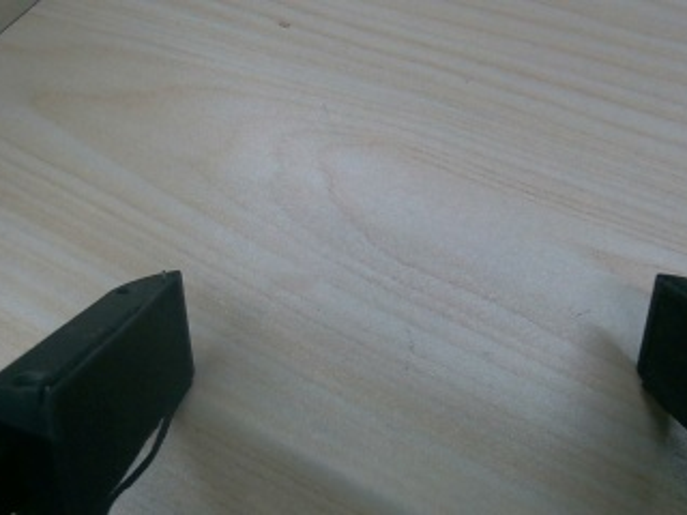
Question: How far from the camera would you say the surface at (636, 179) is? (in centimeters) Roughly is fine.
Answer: Approximately 14 centimeters.

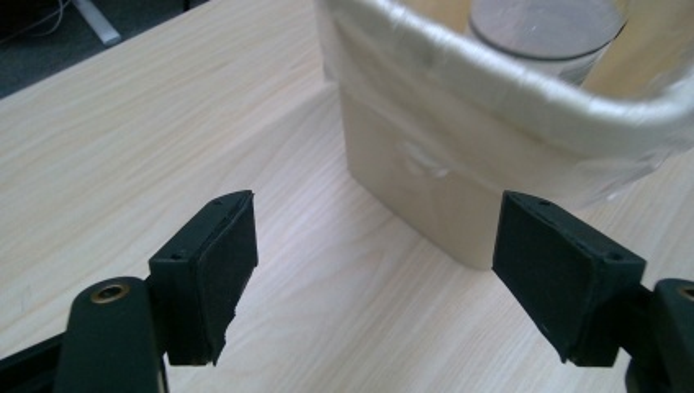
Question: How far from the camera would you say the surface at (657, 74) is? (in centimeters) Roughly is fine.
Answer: Approximately 21 centimeters.

